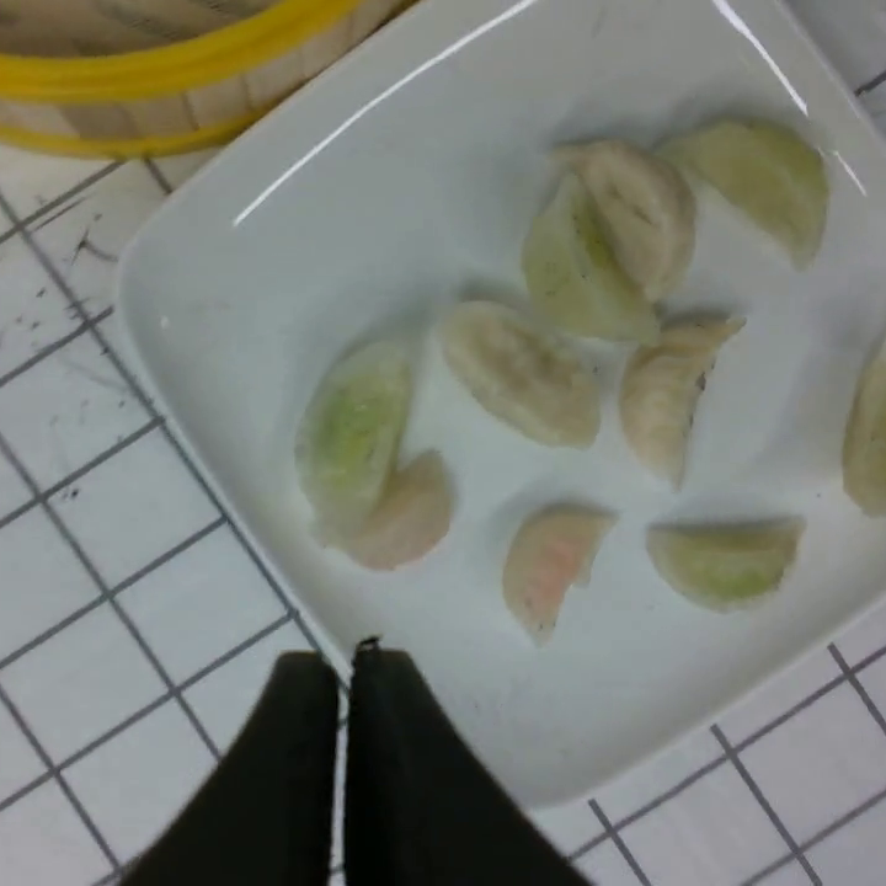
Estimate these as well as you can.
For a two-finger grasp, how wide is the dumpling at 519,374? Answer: Roughly 31 mm.
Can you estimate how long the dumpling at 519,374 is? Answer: I'd guess 58 mm.
